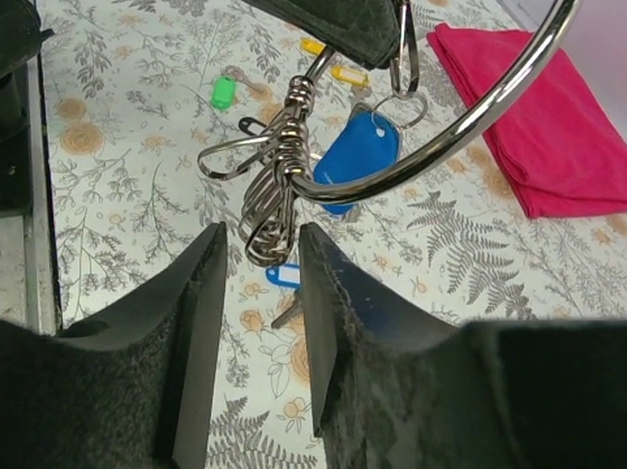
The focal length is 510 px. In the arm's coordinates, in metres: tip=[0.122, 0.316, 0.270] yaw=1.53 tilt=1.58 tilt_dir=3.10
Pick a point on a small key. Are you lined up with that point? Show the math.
Small key: at (290, 313)
Spot straight below the gripper: (264, 233)
Offset right in the image ≈ 0.071 m
Offset up in the image ≈ 0.098 m (measured parallel to the ground, though from here the point appears below the landing spot)
Image right, in the arm's axes = (cos(yaw), sin(yaw)) = (cos(1.53), sin(1.53)) = (0.041, 0.999)
Image up, in the arm's axes = (-sin(yaw), cos(yaw)) = (-0.999, 0.041)
Move = offset right · image right + offset up · image up = 0.071 · (0.041, 0.999) + 0.098 · (-0.999, 0.041) = (-0.095, 0.075) m
New position = tip + move = (0.122, 0.316) + (-0.095, 0.075) = (0.027, 0.391) m
Distance to move = √((-0.095)² + 0.075²) = 0.121 m
Lined up (within 0.02 m)? 0.121 ≥ 0.02, so no
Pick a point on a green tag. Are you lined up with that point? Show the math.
Green tag: at (226, 85)
Spot straight below the gripper: (264, 233)
Offset right in the image ≈ 0.003 m
Offset up in the image ≈ 0.353 m
Image right, in the arm's axes = (cos(yaw), sin(yaw)) = (cos(1.53), sin(1.53)) = (0.041, 0.999)
Image up, in the arm's axes = (-sin(yaw), cos(yaw)) = (-0.999, 0.041)
Move = offset right · image right + offset up · image up = 0.003 · (0.041, 0.999) + 0.353 · (-0.999, 0.041) = (-0.353, 0.017) m
New position = tip + move = (0.122, 0.316) + (-0.353, 0.017) = (-0.231, 0.333) m
Distance to move = √((-0.353)² + 0.017²) = 0.353 m
Lined up (within 0.02 m)? 0.353 ≥ 0.02, so no
